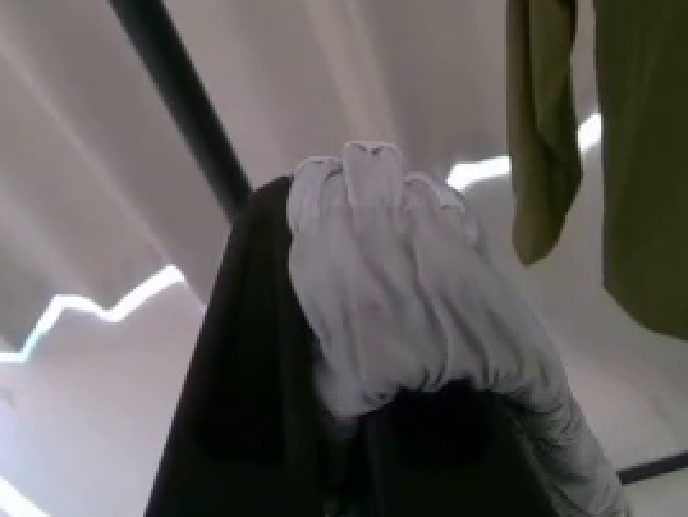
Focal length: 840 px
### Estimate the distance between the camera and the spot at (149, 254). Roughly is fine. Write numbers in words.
One hundred forty-eight centimetres

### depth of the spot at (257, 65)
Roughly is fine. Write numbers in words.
One hundred twenty-two centimetres

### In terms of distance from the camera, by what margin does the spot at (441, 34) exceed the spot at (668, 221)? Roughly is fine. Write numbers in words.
Fifty-six centimetres

